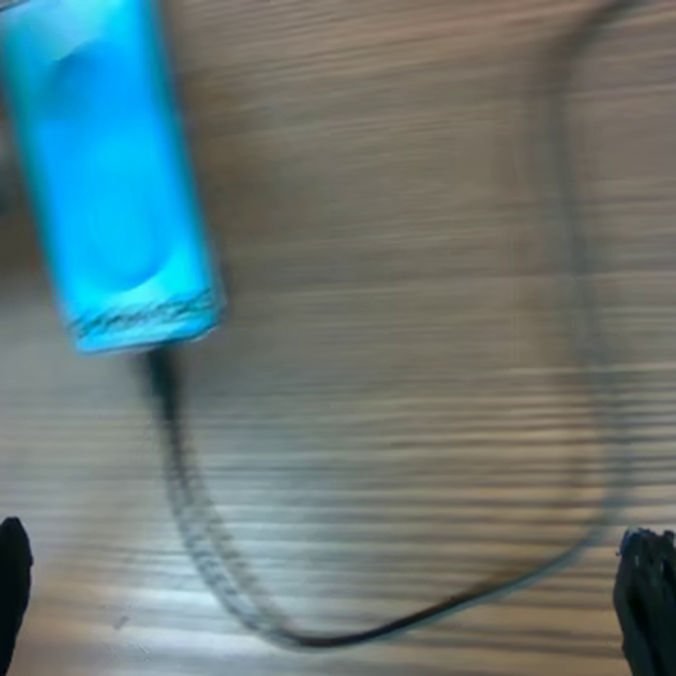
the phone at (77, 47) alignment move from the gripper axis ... left: 9.8 cm, up: 7.6 cm
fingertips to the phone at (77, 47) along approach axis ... 19.1 cm
